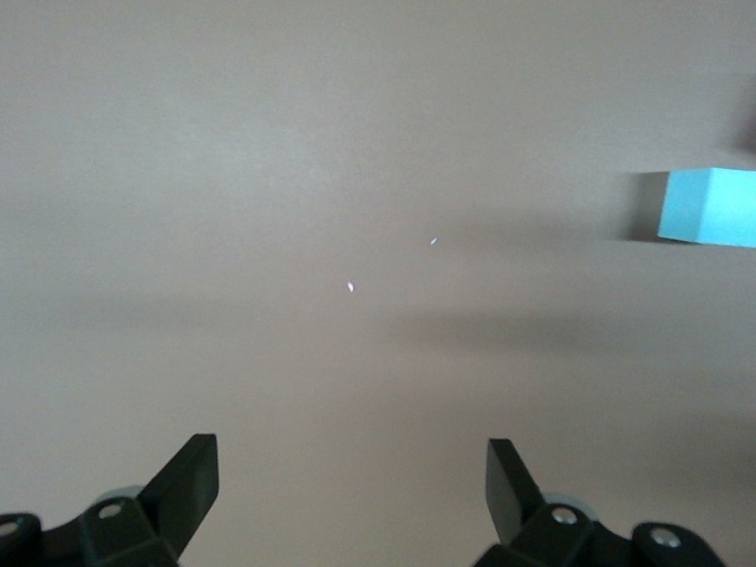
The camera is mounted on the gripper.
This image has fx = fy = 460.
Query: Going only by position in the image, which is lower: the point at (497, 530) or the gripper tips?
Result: The point at (497, 530).
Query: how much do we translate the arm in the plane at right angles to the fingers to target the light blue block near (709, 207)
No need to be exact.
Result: 27 centimeters to the right, 11 centimeters up.
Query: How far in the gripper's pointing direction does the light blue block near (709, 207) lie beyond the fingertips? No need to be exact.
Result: About 20 centimeters.
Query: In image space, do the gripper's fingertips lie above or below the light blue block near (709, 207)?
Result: Below.
